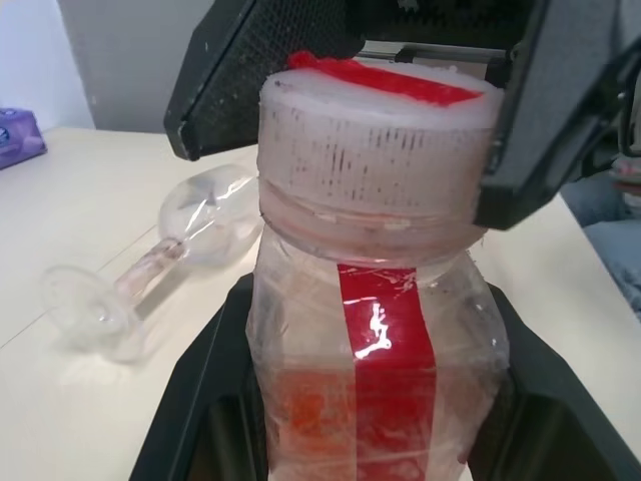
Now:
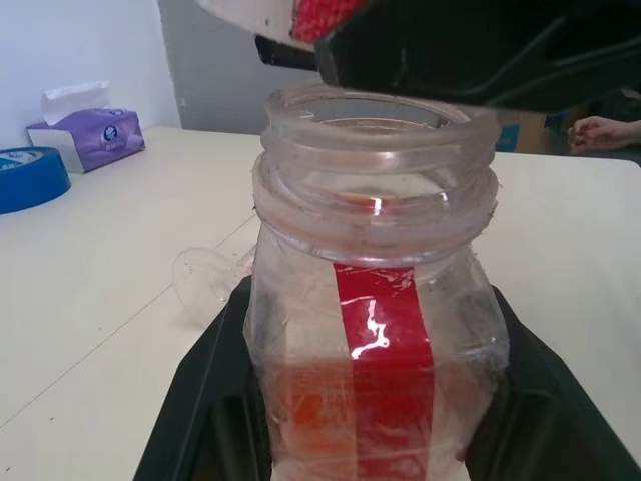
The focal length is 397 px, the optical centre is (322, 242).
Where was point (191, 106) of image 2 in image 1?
[104, 104]
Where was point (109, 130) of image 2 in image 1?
[0, 132]
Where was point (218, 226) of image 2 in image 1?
[117, 236]
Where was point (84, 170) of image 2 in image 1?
out of view
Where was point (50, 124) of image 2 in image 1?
out of view
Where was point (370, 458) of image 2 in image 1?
moved
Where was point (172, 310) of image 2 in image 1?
[52, 332]
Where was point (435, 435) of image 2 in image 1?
moved
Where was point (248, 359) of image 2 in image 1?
on the gripper
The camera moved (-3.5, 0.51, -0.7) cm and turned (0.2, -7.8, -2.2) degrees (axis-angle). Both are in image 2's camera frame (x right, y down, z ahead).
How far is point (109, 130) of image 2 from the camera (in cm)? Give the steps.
In image 1: (0, 132)
Lens distortion: too large to triangulate
Depth by eye ≈ 57.6 cm
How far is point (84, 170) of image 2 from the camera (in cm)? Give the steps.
In image 1: out of view, so can't triangulate
Depth by eye ≈ 55.4 cm
